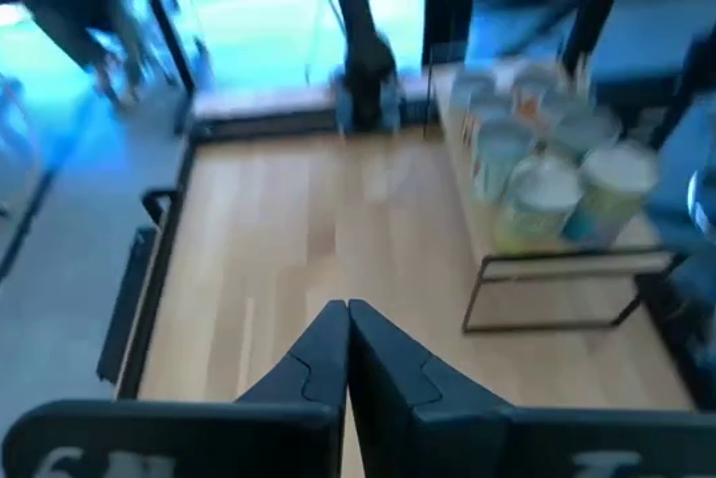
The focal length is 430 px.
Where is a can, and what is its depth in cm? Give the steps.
Pixel: (621, 174)
Edge pixels: (600, 245), (628, 142)
Apparent span = sqrt((628 - 600)^2 + (245 - 142)^2) = 107 px
True span: about 11.0 cm
Depth = focal length * true span / apparent span = 430 * 11.0 / 107 = 44.2 cm
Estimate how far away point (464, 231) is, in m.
0.702
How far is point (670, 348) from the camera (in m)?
0.546
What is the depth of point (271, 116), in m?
0.940
